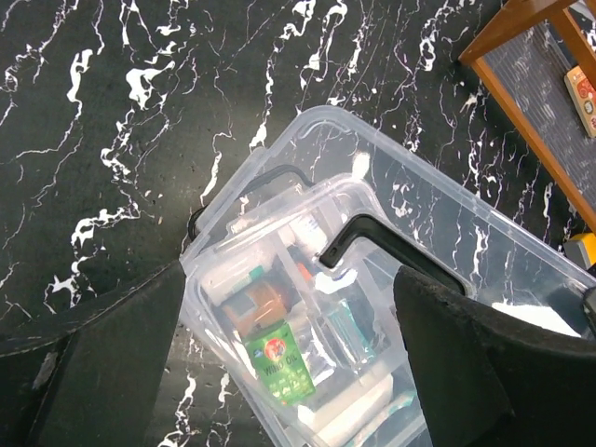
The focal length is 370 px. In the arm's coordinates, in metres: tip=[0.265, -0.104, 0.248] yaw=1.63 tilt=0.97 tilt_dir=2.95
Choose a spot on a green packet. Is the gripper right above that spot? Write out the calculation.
Green packet: pixel (279, 363)
Spot straight below the gripper: (236, 261)
Offset right in the image ≈ 0.033 m
Offset up in the image ≈ -0.073 m
Image right, in the arm's axes = (cos(yaw), sin(yaw)) = (cos(1.63), sin(1.63)) = (-0.059, 0.998)
Image up, in the arm's axes = (-sin(yaw), cos(yaw)) = (-0.998, -0.059)
Move = offset right × image right + offset up × image up = 0.033 × (-0.059, 0.998) + (-0.073) × (-0.998, -0.059) = (0.071, 0.037) m
Target = tip + move = (0.265, -0.104) + (0.071, 0.037) = (0.336, -0.067) m
Length of the move = √(0.071² + 0.037²) = 0.080 m
Lined up (within 0.02 m)? 0.080 ≥ 0.02, so no
